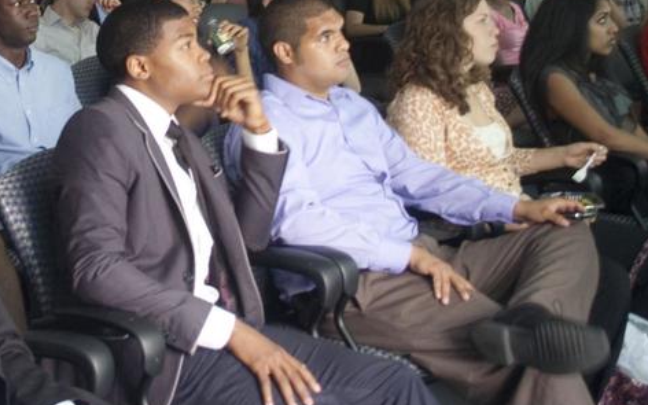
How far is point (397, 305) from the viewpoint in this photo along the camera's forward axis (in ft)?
11.2

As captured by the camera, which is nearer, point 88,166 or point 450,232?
point 88,166

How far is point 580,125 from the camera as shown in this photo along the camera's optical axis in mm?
4736

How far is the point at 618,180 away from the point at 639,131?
0.40 meters

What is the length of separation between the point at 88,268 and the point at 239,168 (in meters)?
0.70

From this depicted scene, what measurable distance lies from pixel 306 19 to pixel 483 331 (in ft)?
3.24

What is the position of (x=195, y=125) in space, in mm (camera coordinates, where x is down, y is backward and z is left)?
(-213, -4038, 355)

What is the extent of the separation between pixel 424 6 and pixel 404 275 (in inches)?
41.0

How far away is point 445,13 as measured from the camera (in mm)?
4187

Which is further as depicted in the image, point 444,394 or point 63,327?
point 444,394

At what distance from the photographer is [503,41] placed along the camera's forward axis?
742cm

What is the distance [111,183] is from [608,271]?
152 centimetres

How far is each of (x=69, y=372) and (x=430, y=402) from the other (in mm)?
781

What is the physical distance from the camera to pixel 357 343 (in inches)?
134

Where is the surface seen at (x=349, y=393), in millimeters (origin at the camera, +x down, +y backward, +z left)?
(388, -2996, -51)

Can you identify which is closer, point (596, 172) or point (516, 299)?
point (516, 299)

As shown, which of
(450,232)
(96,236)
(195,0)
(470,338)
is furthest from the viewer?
(195,0)

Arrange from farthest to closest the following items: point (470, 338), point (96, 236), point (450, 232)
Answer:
point (450, 232) > point (470, 338) > point (96, 236)

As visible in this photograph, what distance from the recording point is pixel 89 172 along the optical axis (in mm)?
2874

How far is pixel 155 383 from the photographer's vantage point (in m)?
2.82

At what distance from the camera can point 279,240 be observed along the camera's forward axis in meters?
3.43

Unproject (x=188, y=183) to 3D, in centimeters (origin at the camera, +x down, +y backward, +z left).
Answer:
(-4, -309, 29)

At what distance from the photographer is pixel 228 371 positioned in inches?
114
